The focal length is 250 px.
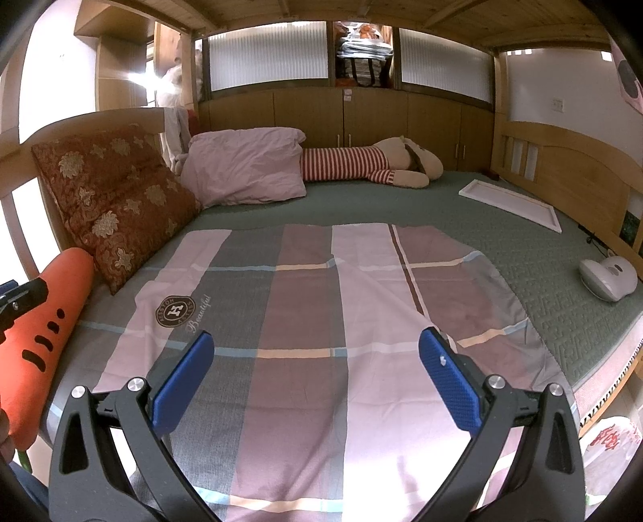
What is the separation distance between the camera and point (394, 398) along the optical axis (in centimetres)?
24.7

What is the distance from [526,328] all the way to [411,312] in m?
0.219

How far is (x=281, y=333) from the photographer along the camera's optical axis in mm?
345

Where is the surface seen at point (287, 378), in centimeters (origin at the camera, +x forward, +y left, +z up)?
(28.1, 3.8, -14.5)

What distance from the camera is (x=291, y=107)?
3.763 feet

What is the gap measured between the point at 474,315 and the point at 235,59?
62.99 inches

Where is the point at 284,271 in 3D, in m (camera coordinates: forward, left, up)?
(0.476, 0.066, -0.020)

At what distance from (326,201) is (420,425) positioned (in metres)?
0.706

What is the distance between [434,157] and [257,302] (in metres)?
1.066

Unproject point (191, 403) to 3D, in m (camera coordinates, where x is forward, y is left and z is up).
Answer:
(0.239, 0.156, -0.176)

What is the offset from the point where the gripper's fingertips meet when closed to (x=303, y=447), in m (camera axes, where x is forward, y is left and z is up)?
(0.074, 0.016, -0.157)

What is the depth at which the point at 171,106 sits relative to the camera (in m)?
1.009

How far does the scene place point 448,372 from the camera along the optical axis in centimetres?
7.7

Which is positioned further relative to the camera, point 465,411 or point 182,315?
point 182,315

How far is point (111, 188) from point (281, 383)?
0.598 m

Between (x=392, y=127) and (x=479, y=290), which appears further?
(x=392, y=127)

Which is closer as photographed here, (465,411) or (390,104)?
(465,411)

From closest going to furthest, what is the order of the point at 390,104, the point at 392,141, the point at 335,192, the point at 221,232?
1. the point at 221,232
2. the point at 335,192
3. the point at 392,141
4. the point at 390,104

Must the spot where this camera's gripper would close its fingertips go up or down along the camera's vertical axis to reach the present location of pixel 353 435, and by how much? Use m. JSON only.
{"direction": "down", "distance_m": 0.147}

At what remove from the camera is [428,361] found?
3.78 inches

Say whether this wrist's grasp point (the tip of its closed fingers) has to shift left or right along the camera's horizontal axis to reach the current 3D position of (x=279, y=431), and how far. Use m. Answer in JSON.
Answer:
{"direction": "left", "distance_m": 0.043}

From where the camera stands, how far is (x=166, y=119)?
0.823 m

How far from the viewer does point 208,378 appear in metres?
0.274

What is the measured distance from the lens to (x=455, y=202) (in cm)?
79.5

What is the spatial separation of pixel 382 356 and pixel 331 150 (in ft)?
3.111

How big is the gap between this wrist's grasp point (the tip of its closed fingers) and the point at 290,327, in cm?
23.6

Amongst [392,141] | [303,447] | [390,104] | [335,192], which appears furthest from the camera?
[390,104]
